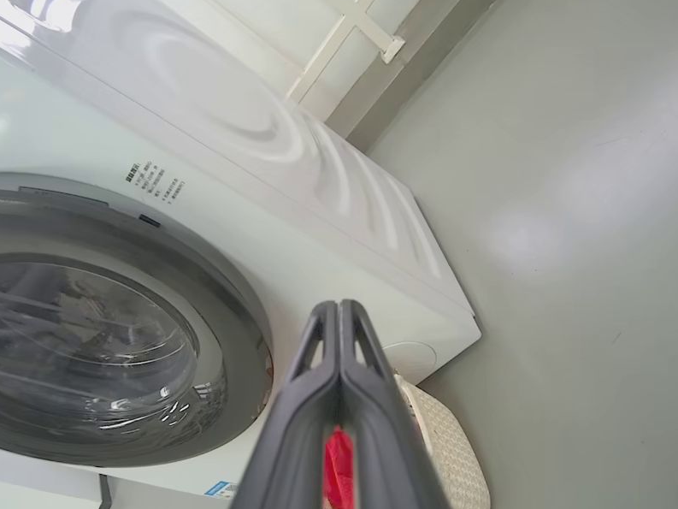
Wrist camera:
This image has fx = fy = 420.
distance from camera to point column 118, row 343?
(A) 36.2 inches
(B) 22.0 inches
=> (B) 22.0 inches
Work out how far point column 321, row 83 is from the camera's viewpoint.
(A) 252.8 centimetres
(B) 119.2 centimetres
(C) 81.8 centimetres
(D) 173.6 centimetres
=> (B) 119.2 centimetres
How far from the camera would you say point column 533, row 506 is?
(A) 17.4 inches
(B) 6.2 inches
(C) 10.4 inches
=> (A) 17.4 inches
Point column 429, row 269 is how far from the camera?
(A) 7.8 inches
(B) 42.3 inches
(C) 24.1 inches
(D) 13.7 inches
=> (C) 24.1 inches
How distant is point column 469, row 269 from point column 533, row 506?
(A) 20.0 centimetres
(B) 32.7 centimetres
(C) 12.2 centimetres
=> (B) 32.7 centimetres
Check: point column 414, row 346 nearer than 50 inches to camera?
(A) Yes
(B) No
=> (A) Yes
